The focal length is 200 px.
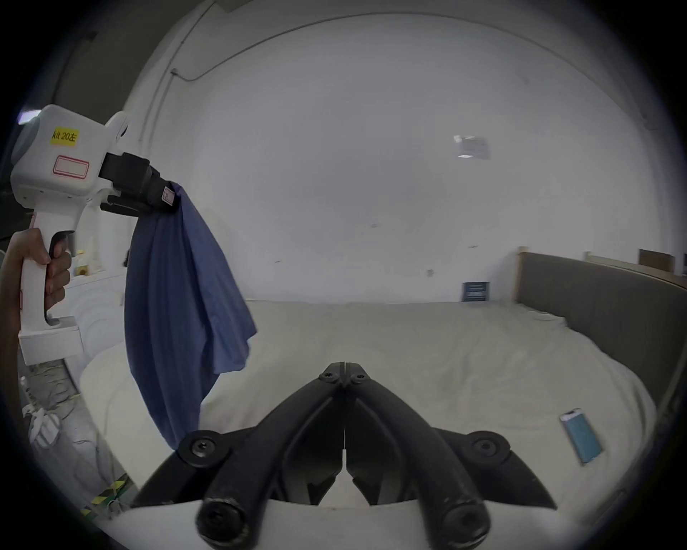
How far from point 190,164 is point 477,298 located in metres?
2.645

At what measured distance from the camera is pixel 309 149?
117.1 centimetres

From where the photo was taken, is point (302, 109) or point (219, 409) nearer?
point (219, 409)

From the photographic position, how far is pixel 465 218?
1.038m

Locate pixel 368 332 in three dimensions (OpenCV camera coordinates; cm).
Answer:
(9.8, 22.7, 78.6)

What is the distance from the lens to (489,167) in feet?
3.071

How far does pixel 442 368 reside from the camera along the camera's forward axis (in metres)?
0.498

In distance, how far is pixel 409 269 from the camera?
3.817 ft

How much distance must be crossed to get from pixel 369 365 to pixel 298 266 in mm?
900

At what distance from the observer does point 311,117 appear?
3.686ft

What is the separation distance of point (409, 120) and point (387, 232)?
2.491 ft

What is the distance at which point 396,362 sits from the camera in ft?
1.837

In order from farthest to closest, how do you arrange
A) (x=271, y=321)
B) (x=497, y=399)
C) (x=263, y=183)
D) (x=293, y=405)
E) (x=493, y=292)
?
(x=263, y=183) → (x=493, y=292) → (x=271, y=321) → (x=497, y=399) → (x=293, y=405)

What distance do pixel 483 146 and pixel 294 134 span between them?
49.53 inches

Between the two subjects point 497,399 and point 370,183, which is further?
point 370,183

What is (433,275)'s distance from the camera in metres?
1.136

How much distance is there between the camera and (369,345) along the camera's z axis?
2.221ft

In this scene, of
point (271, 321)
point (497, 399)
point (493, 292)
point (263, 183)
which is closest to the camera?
point (497, 399)

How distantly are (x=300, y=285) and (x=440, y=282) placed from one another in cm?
89.3

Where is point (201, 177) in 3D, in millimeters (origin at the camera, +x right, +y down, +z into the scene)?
(-1275, -879, 1403)

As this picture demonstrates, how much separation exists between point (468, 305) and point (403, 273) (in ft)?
1.399

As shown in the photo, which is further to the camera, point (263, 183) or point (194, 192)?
point (194, 192)

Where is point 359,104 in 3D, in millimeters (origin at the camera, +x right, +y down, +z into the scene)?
(104, -1134, 1039)
